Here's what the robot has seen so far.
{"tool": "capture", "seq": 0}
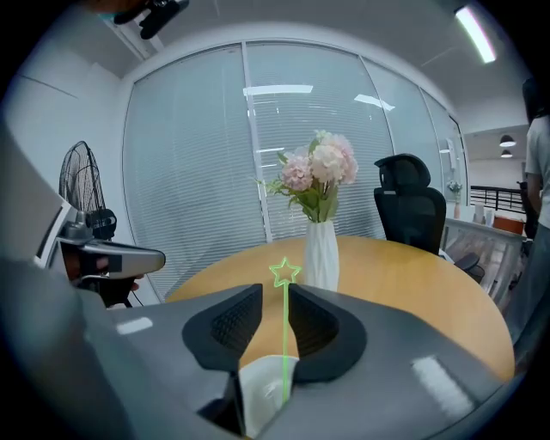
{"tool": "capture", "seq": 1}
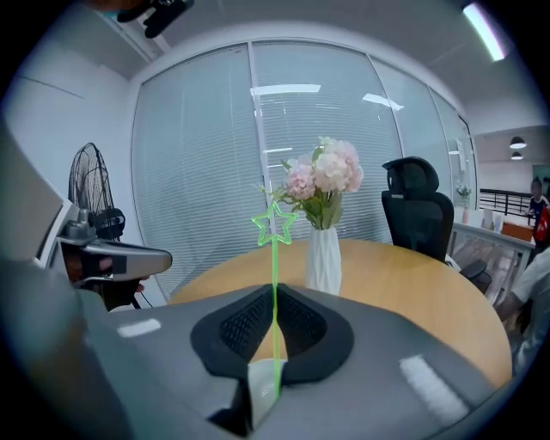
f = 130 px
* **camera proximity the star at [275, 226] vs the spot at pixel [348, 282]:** The spot at pixel [348, 282].
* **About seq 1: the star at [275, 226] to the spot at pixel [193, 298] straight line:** 57 cm.
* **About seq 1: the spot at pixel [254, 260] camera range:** 62 cm.
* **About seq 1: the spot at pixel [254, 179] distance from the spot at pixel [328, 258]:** 67 cm.
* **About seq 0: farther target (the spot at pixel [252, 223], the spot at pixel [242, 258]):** The spot at pixel [252, 223].
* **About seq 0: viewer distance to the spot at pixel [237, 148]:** 72 cm.
